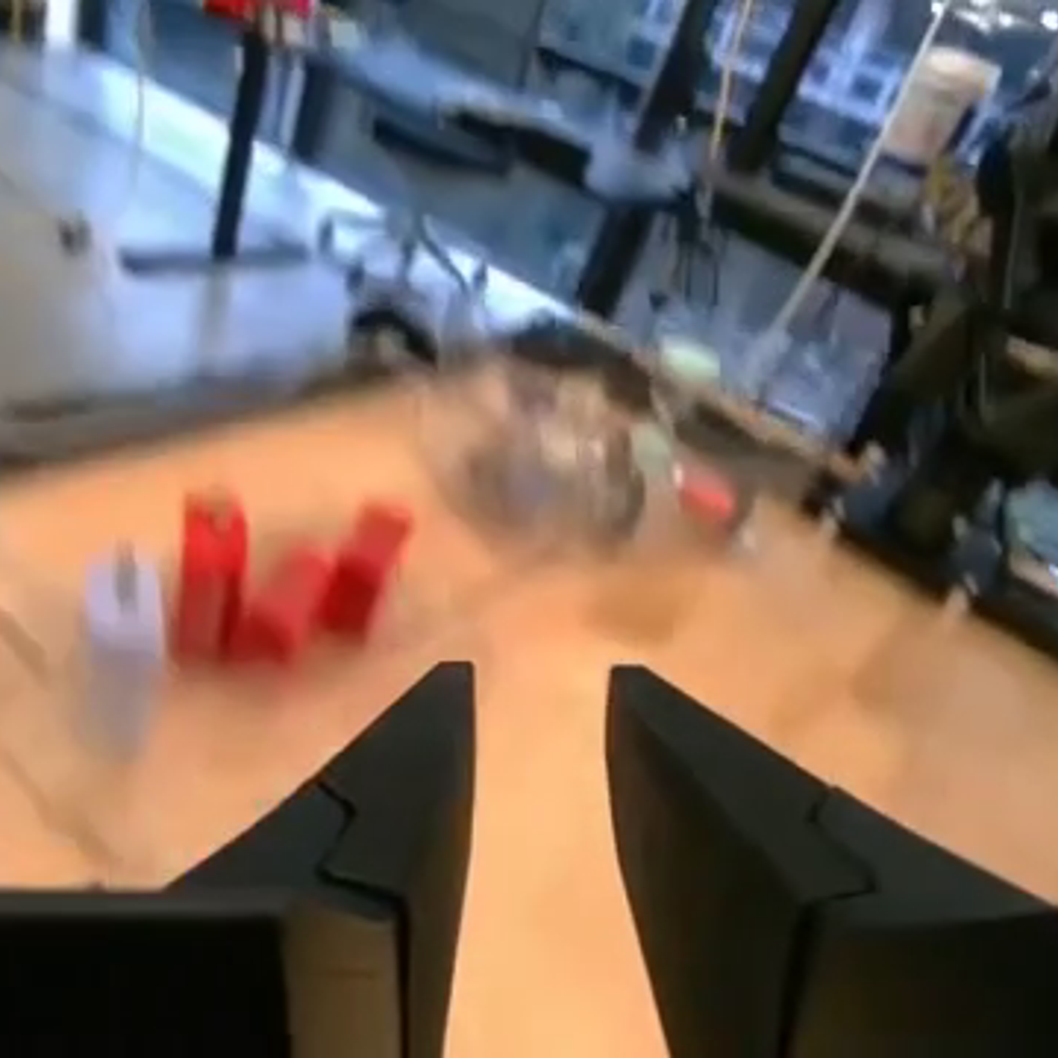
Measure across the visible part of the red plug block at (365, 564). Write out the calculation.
True size ≈ 7.1 cm
Opposite edges: (336, 633), (390, 506)
Size in the image = √((390 − 336)² + (633 − 506)²) = 138 px
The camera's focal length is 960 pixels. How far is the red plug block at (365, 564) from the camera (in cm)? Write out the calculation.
Depth = focal length × true size / size in the image = 960 × 7.1 / 138 = 49.4 cm
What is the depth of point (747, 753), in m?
0.081
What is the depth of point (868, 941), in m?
0.052
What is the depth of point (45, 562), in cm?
45.4
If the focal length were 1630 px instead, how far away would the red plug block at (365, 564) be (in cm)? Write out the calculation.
Depth = focal length × true size / size in the image = 1630 × 7.1 / 138 = 83.9 cm
